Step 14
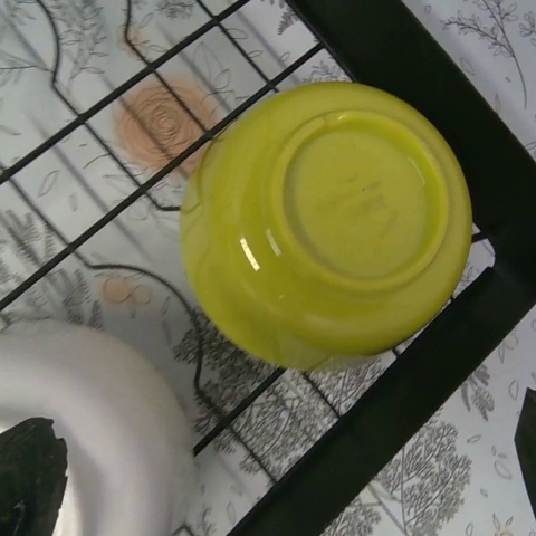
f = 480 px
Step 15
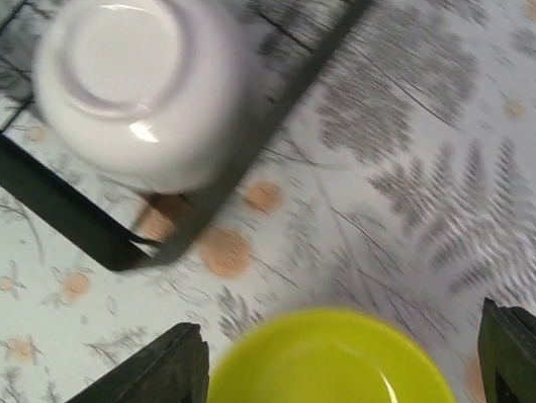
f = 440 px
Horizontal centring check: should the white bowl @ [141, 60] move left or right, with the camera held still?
Right.
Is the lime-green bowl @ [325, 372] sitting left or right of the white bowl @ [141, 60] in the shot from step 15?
Right.
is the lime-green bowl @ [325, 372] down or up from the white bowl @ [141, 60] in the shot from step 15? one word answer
Down.
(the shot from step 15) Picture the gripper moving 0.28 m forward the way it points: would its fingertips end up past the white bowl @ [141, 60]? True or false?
True.
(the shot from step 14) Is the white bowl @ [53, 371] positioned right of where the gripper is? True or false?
False.
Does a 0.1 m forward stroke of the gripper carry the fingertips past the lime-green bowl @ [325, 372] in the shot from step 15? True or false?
True.
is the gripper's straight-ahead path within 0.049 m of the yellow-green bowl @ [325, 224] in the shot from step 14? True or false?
True.
